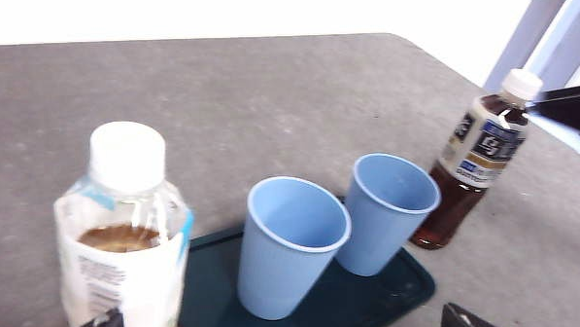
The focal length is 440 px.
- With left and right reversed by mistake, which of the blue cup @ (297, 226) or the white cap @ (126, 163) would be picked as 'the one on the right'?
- the white cap
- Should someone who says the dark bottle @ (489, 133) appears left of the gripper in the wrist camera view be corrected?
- yes
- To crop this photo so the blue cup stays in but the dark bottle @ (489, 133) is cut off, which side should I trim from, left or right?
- right
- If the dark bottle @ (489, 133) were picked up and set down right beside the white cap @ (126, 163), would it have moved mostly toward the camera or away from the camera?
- toward the camera
